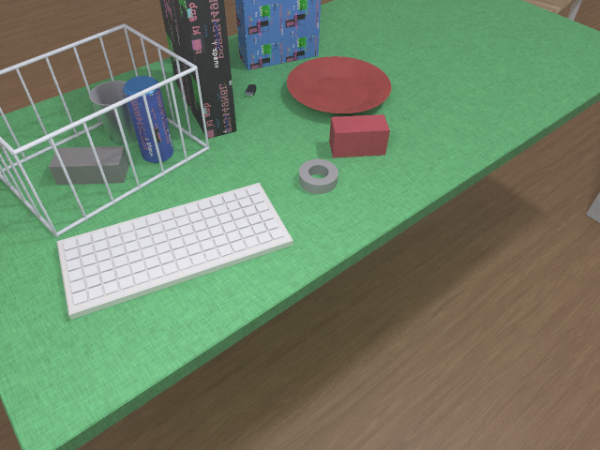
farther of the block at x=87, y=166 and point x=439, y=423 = point x=439, y=423
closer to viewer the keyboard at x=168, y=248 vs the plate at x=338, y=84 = keyboard
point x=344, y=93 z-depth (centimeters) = 96.2
